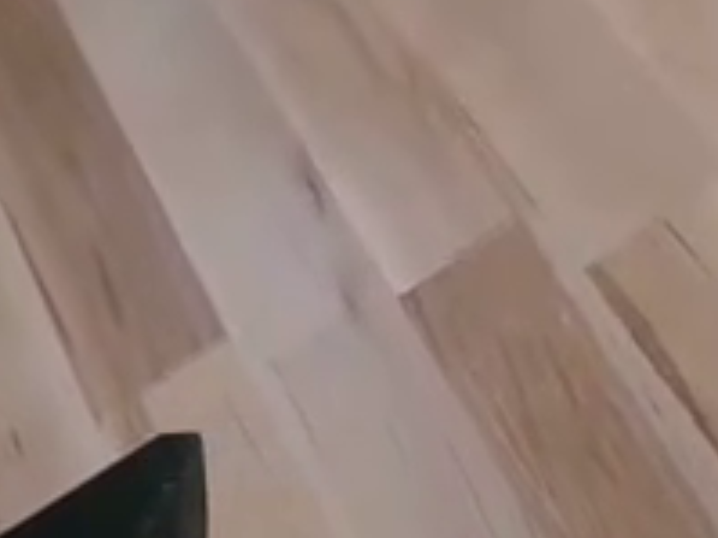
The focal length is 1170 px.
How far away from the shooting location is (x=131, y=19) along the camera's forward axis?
38.0 centimetres

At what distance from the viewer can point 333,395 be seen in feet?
1.001

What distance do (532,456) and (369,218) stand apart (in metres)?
0.082

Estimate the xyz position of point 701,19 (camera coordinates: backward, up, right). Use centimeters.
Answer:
(-31.8, 6.8, 9.4)

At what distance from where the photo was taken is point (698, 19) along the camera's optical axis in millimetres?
318

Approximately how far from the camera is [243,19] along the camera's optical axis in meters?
0.366

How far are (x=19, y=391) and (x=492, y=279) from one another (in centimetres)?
13.8

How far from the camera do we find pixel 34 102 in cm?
37.8

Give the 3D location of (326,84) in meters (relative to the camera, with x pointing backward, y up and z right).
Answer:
(-0.347, 0.054, -0.009)

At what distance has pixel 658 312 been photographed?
28.8cm

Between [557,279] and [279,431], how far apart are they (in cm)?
8.2

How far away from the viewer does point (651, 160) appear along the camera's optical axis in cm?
30.5

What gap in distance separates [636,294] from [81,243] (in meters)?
0.163

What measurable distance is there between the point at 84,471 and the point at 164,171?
0.091 m

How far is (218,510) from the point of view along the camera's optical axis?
30.1 centimetres

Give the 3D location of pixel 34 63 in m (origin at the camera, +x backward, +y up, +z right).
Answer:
(-0.385, 0.067, -0.106)

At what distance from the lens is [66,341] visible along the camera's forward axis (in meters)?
0.337
